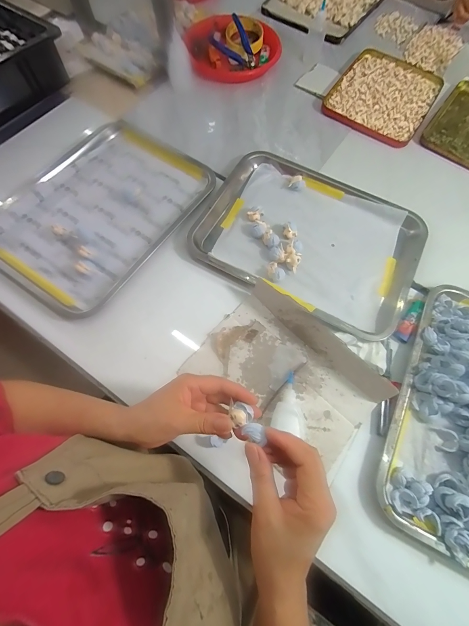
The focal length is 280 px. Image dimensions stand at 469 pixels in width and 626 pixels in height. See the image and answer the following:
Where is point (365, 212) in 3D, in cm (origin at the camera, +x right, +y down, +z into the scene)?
(23.6, -18.0, 51.1)

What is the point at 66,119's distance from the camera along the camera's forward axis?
1.872 feet

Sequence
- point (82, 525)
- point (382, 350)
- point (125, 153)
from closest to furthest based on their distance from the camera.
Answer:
1. point (82, 525)
2. point (382, 350)
3. point (125, 153)

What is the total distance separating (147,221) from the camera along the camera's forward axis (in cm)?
49.3

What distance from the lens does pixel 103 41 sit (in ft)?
2.21

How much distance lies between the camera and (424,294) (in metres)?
0.46

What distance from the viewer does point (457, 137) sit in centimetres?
59.7

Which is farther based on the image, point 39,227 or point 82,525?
point 39,227

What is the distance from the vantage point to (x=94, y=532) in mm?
222

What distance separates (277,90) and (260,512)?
78.1cm

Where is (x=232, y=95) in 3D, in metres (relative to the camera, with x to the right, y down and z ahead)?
(-0.005, -0.480, 0.625)

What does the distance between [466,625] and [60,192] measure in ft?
2.97

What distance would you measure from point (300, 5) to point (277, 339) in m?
0.92

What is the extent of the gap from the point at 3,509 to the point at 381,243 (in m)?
0.57

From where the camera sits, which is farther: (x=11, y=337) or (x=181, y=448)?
(x=11, y=337)

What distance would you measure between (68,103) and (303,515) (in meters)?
0.79

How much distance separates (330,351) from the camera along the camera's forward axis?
1.297 ft

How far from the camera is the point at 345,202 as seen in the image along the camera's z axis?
0.52 meters

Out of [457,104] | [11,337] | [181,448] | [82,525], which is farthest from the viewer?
[11,337]

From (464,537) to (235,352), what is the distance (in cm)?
33.3

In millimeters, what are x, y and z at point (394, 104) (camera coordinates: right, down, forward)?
(346, -450, 614)

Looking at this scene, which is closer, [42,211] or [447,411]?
[447,411]

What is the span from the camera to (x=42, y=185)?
49.9 centimetres
